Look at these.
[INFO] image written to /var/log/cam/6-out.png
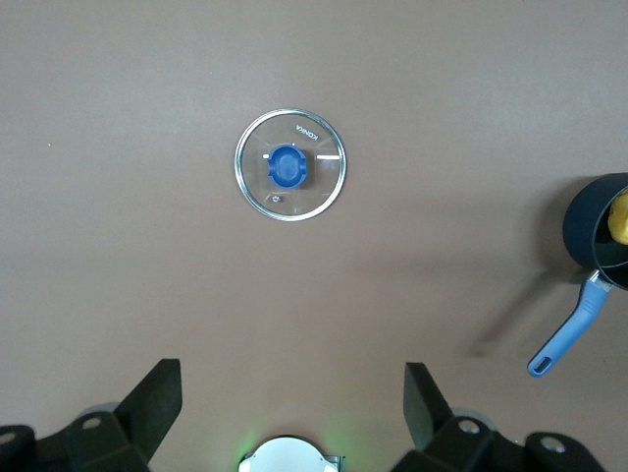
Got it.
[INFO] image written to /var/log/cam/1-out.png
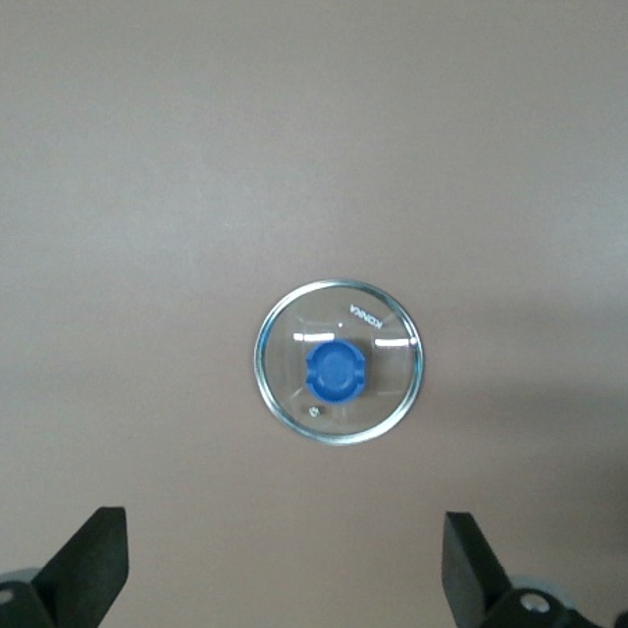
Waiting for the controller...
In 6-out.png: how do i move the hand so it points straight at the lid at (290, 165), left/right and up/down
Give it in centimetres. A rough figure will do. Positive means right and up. (-3, 13)
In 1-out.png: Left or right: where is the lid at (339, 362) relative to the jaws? right
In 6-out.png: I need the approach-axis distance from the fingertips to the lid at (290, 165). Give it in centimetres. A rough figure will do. 39
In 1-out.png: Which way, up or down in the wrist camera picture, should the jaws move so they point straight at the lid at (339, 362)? up
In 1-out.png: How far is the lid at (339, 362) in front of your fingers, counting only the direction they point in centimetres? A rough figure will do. 34
